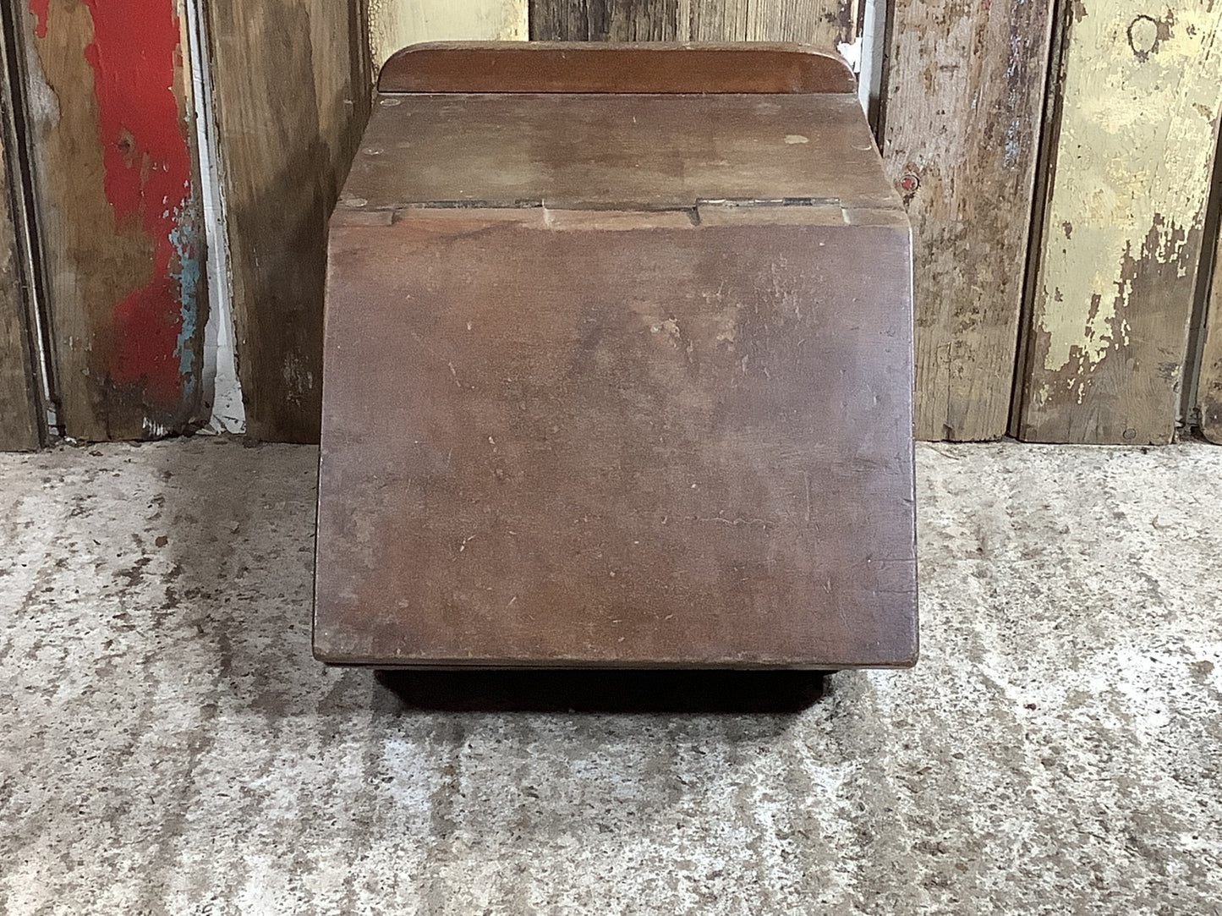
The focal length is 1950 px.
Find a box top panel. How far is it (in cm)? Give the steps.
Location: (615, 152)
Edge pixels: (356, 156), (874, 152)
Span in the image = √((874 - 356)² + (156 - 152)²) = 518 px
Physical span ≈ 33.9 cm
Depth = focal length × physical span / span in the image = 1950 × 33.9 / 518 = 127.6 cm
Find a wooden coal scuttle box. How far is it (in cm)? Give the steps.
Location: (617, 367)
Edge pixels: (617, 49), (617, 666)
Span in the image = 666 - 49 = 617 px
Physical span ≈ 37.0 cm
Depth = focal length × physical span / span in the image = 1950 × 37.0 / 617 = 116.9 cm
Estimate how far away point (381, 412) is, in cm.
116.8
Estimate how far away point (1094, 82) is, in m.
1.500
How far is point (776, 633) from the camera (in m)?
1.163
